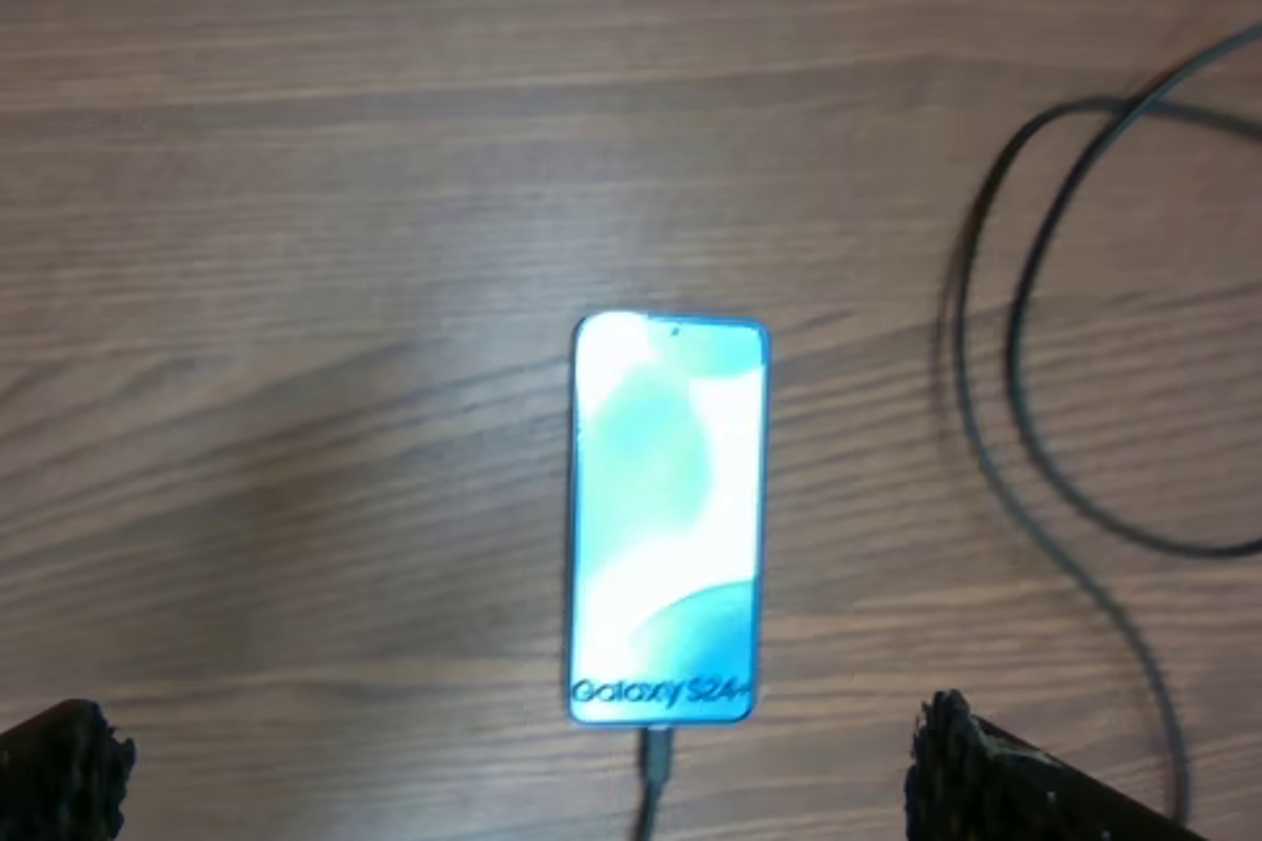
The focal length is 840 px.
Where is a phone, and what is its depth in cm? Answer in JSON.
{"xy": [669, 375], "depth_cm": 32.2}
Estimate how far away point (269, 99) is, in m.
0.308
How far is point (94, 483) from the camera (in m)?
0.305
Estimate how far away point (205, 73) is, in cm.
30.5
